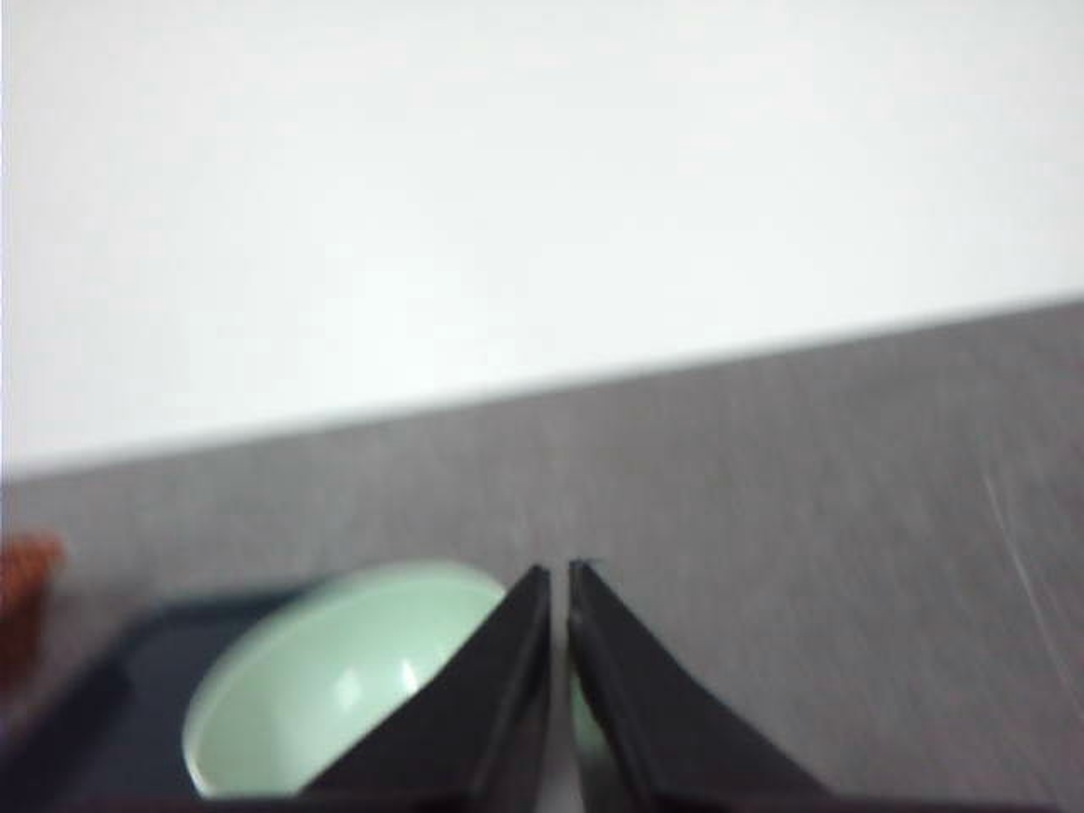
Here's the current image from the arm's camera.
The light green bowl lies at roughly 14.4 in from the camera.
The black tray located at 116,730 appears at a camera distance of 15.5 in.
